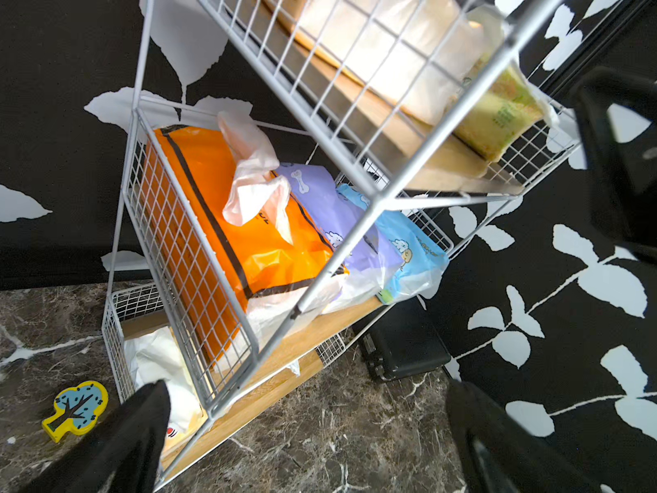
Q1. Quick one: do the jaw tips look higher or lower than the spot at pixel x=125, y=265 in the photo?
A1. The jaw tips are lower in the photo.

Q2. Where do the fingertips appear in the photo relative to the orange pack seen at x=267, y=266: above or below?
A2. The fingertips appear below the orange pack seen at x=267, y=266 in the photo.

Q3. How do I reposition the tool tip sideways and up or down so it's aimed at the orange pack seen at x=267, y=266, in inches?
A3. About 1 in left and 0 in up.

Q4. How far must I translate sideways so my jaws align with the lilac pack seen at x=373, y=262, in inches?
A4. About 2 in right, I think.

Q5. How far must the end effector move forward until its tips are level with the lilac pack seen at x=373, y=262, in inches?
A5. Close to 6 in.

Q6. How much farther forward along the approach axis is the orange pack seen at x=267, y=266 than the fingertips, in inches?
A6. Still 3 in.

